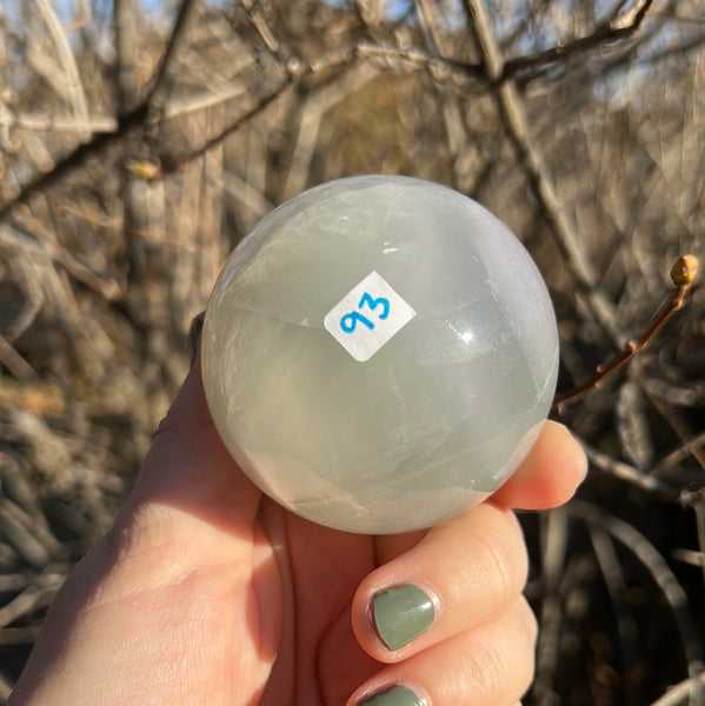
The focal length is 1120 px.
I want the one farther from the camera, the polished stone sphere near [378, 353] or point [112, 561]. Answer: point [112, 561]
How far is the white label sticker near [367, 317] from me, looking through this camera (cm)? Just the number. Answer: 19.2
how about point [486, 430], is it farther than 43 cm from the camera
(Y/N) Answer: N
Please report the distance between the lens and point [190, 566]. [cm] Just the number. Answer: 23.2
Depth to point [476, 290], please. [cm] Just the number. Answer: 19.8
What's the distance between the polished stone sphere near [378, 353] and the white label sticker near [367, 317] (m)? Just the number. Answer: 0.007
